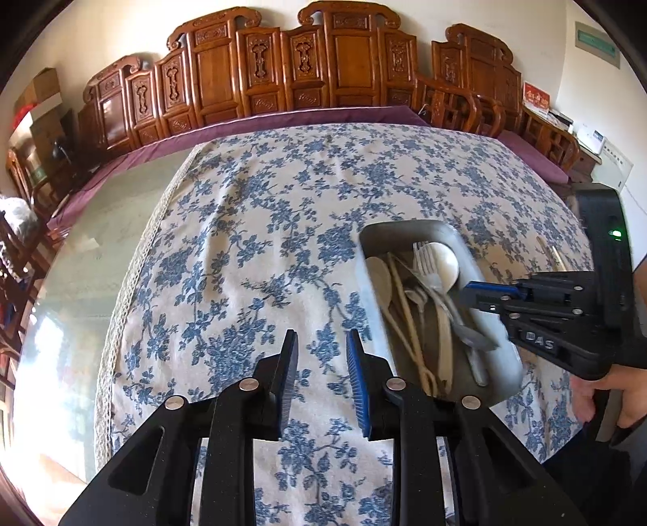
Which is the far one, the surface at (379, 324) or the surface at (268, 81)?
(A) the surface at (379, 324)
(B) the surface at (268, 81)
B
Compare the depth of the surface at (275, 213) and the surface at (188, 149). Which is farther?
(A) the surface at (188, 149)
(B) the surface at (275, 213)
A
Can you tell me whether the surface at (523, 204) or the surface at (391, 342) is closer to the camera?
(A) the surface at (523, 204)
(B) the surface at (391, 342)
B
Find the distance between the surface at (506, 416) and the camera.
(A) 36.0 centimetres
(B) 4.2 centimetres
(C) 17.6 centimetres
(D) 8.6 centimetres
C
